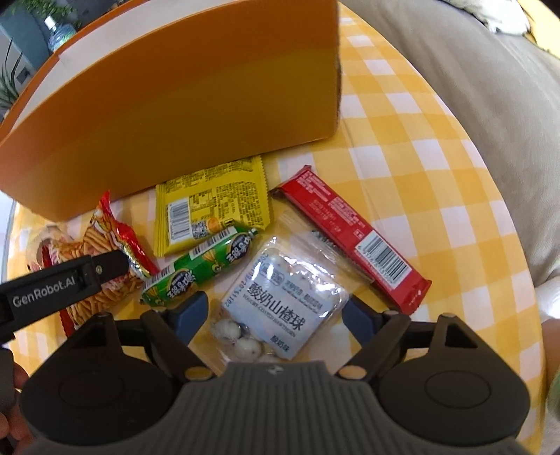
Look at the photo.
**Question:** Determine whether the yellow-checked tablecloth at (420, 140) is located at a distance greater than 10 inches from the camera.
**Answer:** no

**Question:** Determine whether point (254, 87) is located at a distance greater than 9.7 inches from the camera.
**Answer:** no

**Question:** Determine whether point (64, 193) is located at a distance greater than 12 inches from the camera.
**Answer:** no

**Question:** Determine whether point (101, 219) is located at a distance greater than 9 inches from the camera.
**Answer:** no

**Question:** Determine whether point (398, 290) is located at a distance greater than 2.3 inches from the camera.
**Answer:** yes

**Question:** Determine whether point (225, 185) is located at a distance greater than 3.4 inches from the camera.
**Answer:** yes

